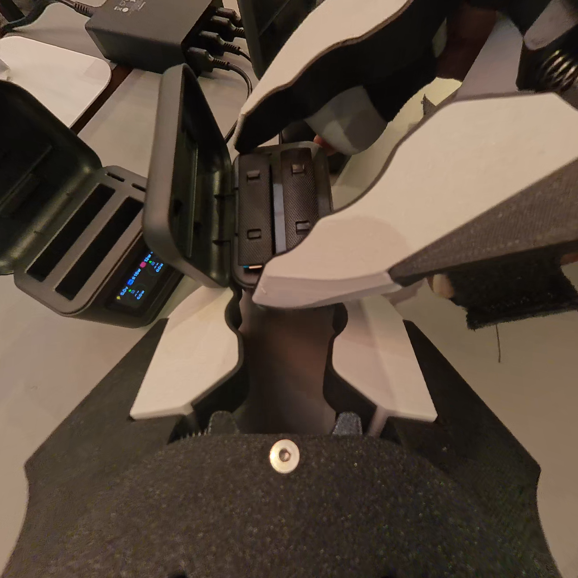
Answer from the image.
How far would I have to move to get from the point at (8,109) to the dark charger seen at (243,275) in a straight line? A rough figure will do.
Around 12 cm.

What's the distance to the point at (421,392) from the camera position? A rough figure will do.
Around 7 cm.

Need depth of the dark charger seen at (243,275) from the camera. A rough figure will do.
Around 10 cm.

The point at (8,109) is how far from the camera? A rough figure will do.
Around 10 cm.

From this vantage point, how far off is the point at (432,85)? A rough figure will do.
Around 19 cm.

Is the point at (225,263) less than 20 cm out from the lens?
Yes.

